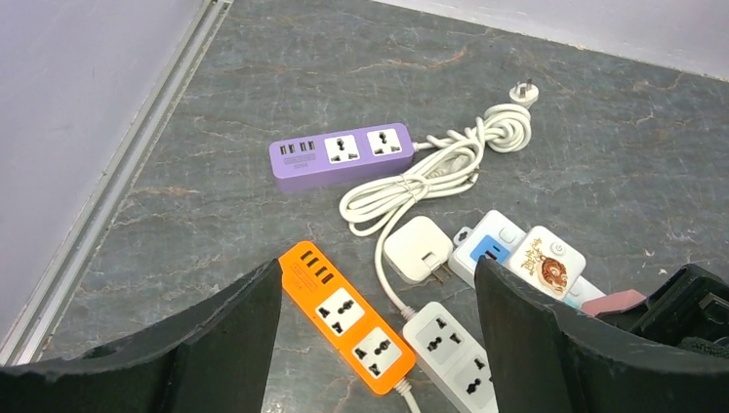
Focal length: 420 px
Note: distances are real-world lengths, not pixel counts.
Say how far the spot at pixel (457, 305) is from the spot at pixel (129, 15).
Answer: 0.506 m
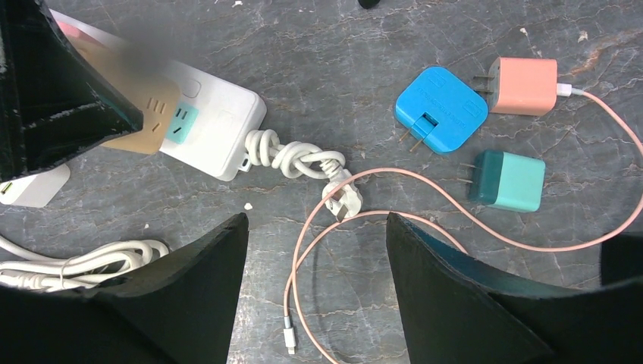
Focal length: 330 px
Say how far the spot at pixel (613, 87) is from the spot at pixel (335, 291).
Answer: 0.286 m
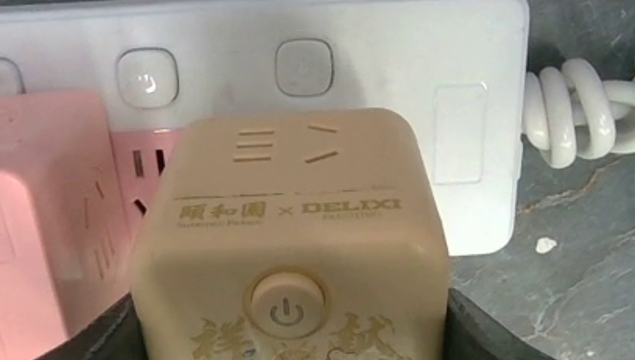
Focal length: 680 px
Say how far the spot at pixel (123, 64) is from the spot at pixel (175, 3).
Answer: 0.021 m
